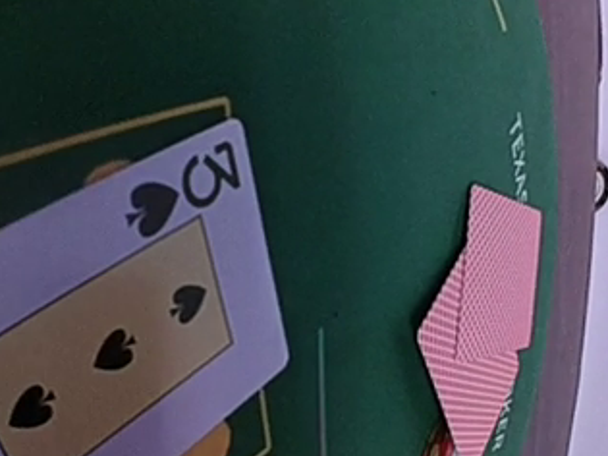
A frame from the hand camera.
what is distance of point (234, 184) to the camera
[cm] 13.6
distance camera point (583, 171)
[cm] 36.0
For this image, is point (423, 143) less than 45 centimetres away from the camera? yes
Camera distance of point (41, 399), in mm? 106
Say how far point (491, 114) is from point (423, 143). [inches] 2.0
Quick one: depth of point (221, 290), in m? 0.137
